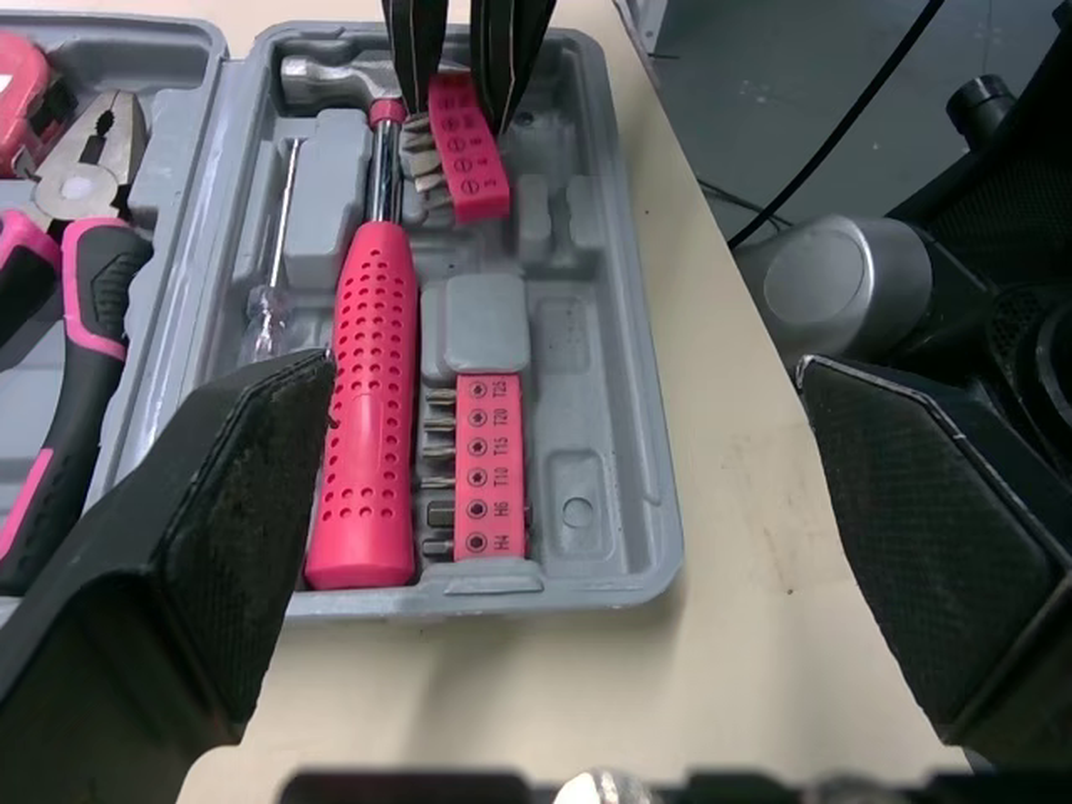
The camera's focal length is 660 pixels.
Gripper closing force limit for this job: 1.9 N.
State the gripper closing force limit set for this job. 1.9 N
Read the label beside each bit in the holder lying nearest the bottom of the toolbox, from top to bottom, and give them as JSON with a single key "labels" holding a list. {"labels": ["T25", "T20", "T15", "T10", "H6", "H4"]}
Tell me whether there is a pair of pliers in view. Yes, at the left.
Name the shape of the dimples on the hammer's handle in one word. Round
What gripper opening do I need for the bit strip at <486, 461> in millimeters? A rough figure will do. 16 mm
